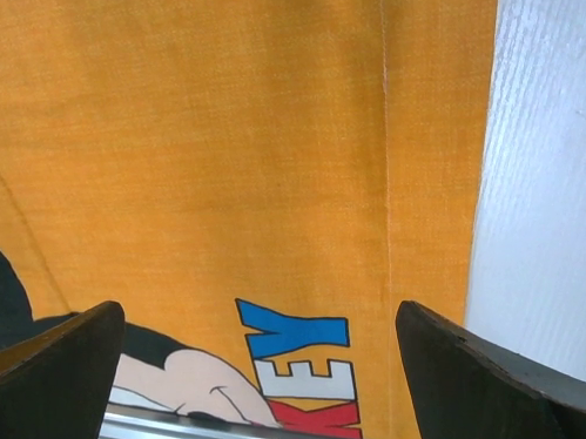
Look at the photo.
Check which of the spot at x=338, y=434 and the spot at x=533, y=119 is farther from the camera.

The spot at x=338, y=434

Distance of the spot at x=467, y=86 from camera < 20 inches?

Yes

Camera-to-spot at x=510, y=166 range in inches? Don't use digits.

Nine inches

